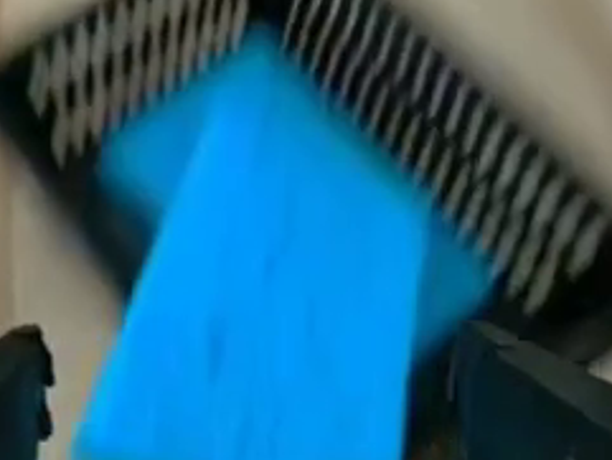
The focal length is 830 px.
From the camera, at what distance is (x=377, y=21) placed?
239 mm

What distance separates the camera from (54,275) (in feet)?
0.782

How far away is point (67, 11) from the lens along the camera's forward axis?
8.55 inches

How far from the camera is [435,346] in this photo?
0.763ft

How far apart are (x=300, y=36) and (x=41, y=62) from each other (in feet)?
0.274

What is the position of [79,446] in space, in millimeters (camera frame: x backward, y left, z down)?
(-142, 40, 38)

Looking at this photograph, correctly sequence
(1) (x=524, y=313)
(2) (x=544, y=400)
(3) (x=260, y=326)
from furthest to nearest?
(1) (x=524, y=313) → (3) (x=260, y=326) → (2) (x=544, y=400)

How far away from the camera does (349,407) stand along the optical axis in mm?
166

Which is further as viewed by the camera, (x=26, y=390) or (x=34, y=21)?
(x=34, y=21)

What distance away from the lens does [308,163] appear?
0.692 ft

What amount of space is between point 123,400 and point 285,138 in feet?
0.298

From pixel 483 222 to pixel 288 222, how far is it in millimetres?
69

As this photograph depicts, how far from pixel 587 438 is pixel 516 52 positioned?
0.737 feet

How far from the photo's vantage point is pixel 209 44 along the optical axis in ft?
0.842

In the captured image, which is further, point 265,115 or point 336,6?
point 336,6

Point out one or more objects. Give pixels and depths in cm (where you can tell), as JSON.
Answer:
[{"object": "flat bright-blue rectangular sponge", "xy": [265, 324], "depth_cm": 17.2}, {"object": "small black mesh basket", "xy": [516, 186]}]

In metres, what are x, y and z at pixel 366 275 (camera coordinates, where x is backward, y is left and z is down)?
(-0.193, -0.013, 0.010)

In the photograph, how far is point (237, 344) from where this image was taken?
0.543ft
